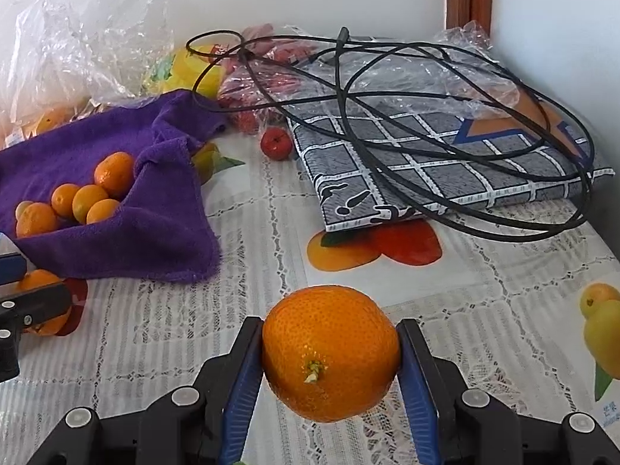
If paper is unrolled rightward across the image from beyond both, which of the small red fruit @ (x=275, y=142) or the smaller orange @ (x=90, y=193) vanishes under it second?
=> the small red fruit
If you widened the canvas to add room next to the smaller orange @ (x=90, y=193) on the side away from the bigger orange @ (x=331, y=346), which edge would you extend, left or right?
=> left
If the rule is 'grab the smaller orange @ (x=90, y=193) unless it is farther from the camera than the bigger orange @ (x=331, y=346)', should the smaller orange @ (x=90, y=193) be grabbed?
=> no
